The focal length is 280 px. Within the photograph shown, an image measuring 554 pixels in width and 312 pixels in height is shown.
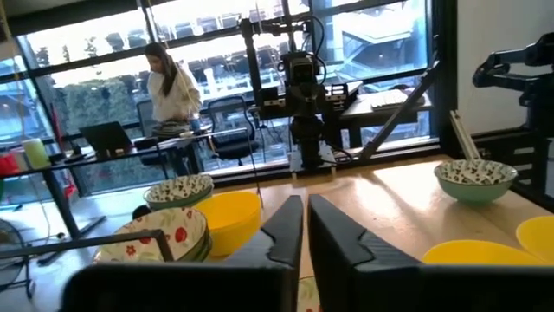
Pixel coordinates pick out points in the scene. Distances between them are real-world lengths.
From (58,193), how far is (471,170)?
9.718ft

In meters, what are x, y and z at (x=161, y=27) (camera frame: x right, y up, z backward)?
(-1.246, 1.383, -2.929)

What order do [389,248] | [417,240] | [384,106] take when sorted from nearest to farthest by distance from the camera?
[389,248] → [417,240] → [384,106]

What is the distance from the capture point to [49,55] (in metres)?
3.01

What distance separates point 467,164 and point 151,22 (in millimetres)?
3243

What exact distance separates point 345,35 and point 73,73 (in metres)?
3.01

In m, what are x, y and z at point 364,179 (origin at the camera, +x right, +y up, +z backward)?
(0.204, -0.051, -0.671)

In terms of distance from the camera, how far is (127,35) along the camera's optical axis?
295.3cm

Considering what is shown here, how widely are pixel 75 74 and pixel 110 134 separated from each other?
1.62 m

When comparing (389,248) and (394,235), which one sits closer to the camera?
(389,248)

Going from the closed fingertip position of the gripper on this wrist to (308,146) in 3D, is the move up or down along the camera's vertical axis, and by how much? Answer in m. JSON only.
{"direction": "up", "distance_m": 0.051}

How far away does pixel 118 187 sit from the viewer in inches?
130.77

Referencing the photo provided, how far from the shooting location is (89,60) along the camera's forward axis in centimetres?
303.0

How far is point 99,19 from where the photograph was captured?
2908 millimetres

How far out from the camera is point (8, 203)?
10.174 ft

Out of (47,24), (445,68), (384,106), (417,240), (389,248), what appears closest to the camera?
(389,248)

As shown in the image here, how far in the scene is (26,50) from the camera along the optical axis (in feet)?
9.79

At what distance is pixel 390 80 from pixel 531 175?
98.96 inches

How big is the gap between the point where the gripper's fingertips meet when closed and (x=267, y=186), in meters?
0.65

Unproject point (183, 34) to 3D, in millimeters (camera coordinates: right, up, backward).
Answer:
(-1024, 1317, -2950)

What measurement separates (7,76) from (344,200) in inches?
159.28

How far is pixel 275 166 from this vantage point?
83.3cm

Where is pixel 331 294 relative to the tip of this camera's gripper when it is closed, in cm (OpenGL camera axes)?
(0.4, -1.6, 3.7)

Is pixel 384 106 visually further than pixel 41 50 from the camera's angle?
No

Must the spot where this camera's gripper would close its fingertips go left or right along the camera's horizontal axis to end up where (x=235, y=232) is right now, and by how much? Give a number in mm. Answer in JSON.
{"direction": "left", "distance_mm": 71}

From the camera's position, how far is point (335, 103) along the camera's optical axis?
3.790ft
